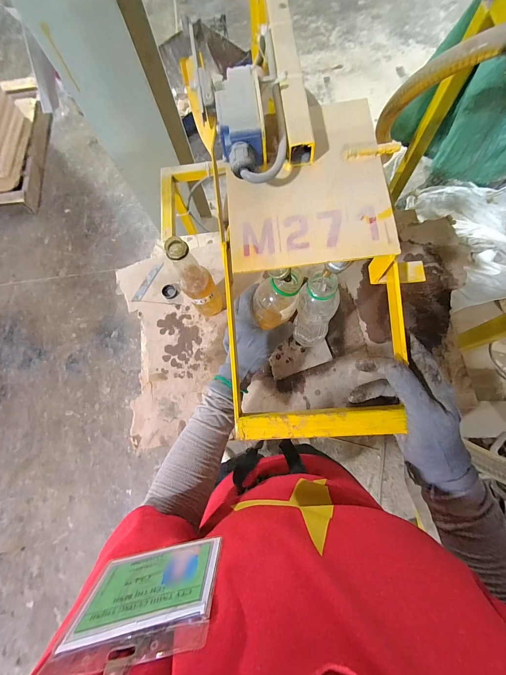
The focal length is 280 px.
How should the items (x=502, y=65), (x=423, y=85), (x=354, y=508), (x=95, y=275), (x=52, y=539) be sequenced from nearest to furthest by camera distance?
1. (x=354, y=508)
2. (x=423, y=85)
3. (x=502, y=65)
4. (x=52, y=539)
5. (x=95, y=275)

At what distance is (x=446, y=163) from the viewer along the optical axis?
76.0cm

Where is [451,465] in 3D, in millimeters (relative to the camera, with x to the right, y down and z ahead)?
(184, 118, 251)

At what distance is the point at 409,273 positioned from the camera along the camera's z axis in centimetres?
31.4

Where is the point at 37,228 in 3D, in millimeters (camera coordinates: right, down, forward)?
(-1241, -625, 1649)

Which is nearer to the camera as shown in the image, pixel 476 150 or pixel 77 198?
pixel 476 150

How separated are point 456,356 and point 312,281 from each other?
1.168 feet

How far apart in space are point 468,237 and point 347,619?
3.613 feet

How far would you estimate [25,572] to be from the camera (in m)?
1.165

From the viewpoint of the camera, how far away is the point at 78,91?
721mm

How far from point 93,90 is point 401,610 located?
1.090 metres

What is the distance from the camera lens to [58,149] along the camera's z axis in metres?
1.798

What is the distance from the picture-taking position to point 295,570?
203 mm

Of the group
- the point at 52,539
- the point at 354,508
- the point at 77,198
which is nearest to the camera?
the point at 354,508

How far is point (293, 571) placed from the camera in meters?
0.202

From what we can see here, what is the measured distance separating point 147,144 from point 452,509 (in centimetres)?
107.1

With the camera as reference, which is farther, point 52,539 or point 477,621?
point 52,539

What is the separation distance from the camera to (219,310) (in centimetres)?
56.8

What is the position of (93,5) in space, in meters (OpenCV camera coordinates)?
(-0.321, -0.669, 0.582)

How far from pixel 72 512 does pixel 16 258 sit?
1.384m

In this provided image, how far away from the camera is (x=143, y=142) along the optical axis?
841mm

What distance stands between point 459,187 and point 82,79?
117.2 cm

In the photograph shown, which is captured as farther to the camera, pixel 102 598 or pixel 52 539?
pixel 52 539
